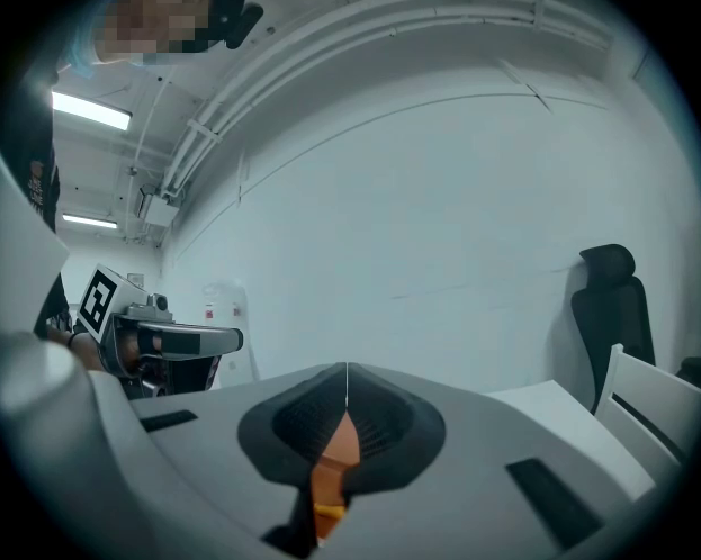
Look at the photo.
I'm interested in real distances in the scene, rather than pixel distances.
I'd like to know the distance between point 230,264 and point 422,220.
approx. 152.7 centimetres

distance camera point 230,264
approx. 132.2 centimetres

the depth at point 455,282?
approx. 63.0 centimetres

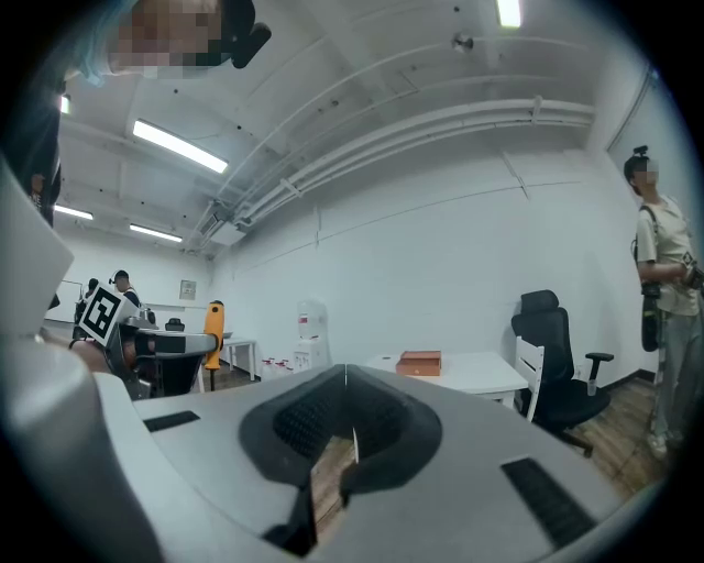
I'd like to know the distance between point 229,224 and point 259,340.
approx. 219.6 centimetres

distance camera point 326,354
approx. 185.7 centimetres

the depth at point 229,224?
approx. 261.7 centimetres

